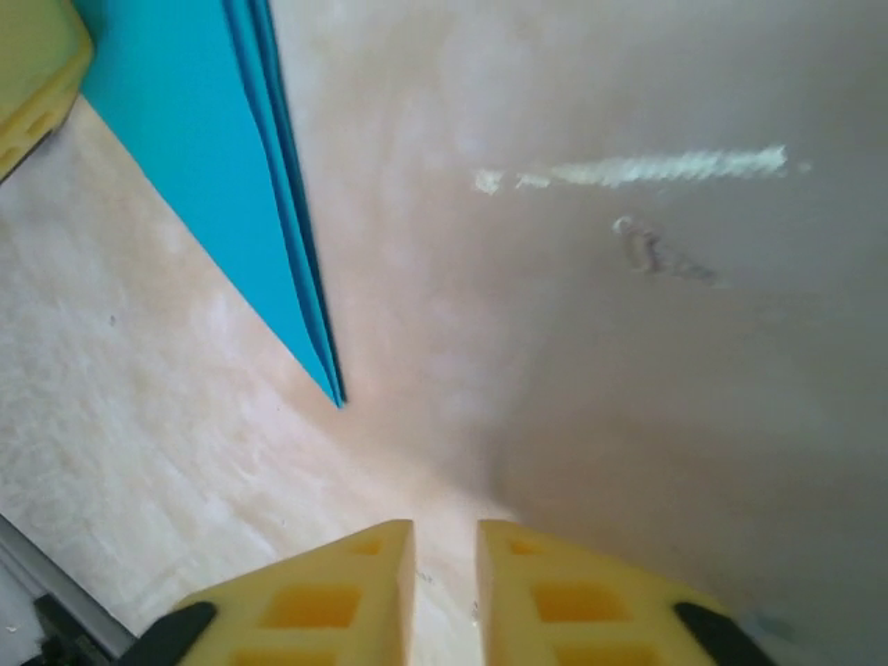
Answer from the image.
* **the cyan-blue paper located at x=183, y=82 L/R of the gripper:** left
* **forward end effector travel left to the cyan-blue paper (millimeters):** 62
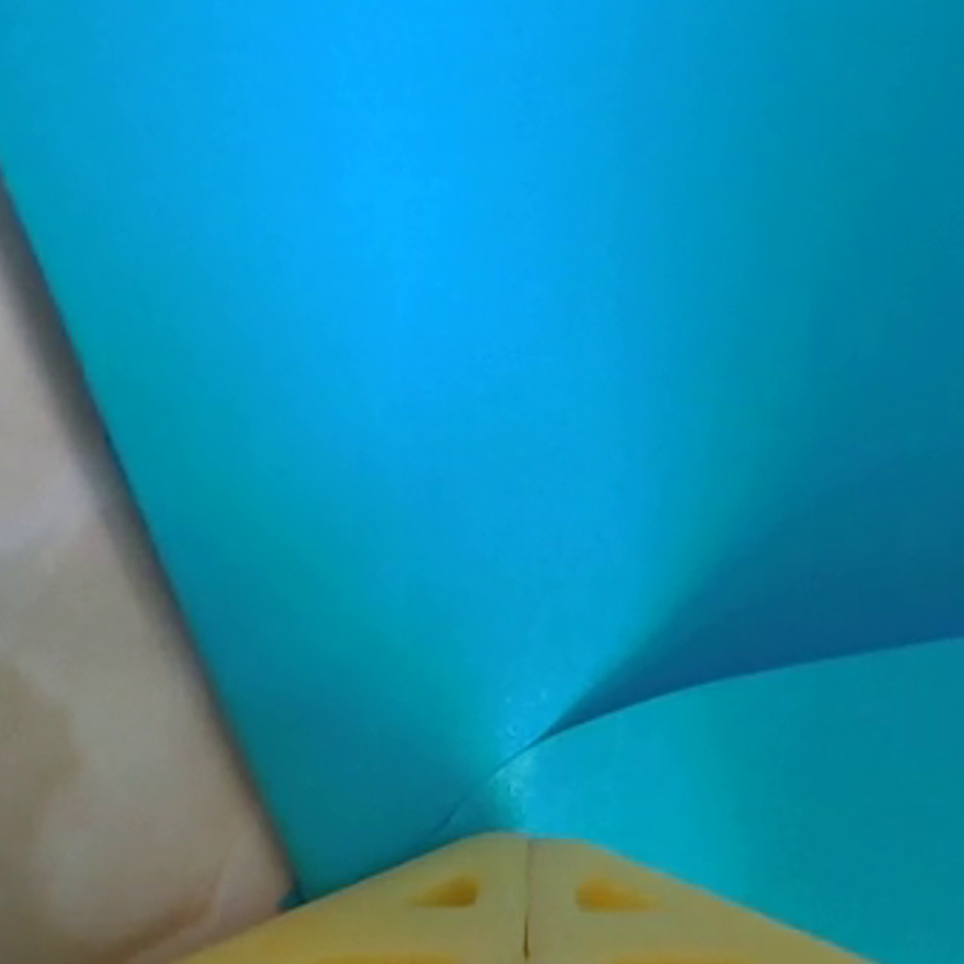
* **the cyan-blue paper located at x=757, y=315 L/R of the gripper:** right
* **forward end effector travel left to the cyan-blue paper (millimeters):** 22
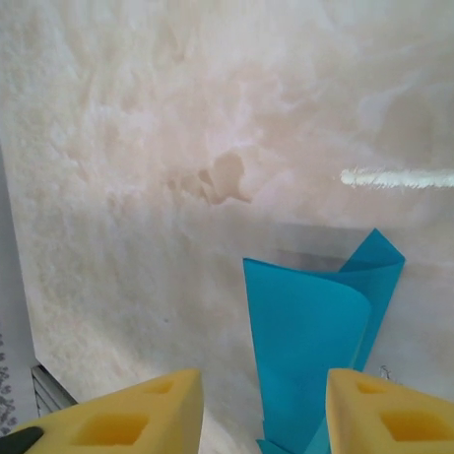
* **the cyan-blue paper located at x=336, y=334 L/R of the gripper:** right
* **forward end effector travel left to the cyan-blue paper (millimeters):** 60
